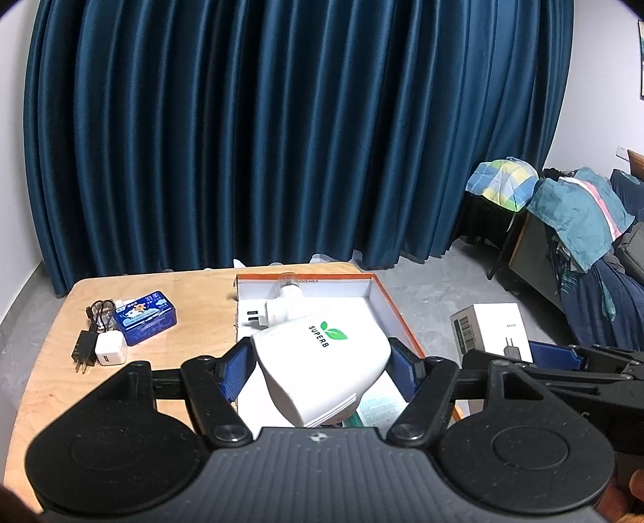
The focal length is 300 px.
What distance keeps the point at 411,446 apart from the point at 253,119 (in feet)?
3.206

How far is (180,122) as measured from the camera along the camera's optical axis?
75.9cm

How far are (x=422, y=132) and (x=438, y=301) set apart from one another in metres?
0.677

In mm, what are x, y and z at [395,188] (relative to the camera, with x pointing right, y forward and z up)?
(330, 1114, 348)

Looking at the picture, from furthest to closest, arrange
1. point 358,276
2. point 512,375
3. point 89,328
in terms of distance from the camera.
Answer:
point 358,276
point 89,328
point 512,375

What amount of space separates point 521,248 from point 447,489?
4.689ft

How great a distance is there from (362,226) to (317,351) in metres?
1.173

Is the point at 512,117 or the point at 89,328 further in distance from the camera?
the point at 512,117

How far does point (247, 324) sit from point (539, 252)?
4.085 ft

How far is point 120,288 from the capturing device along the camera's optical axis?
17.01 inches

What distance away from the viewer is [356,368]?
0.382 ft

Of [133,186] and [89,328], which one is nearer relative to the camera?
[89,328]

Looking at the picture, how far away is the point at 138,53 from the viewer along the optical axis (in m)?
0.569

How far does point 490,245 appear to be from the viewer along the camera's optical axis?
1654mm

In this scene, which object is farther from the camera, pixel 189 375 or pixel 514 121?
pixel 514 121

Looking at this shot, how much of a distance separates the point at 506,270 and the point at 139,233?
167.8 centimetres

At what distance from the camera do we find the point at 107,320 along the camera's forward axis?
1.118ft

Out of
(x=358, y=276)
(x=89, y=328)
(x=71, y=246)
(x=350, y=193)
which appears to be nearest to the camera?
(x=89, y=328)

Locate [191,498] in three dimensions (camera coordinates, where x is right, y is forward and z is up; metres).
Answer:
(-0.021, 0.039, -0.039)

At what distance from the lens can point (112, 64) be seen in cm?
56.3

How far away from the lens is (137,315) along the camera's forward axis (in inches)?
13.39

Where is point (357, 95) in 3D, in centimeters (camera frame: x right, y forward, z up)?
(16.2, 92.0, 64.5)

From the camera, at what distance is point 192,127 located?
76.9cm
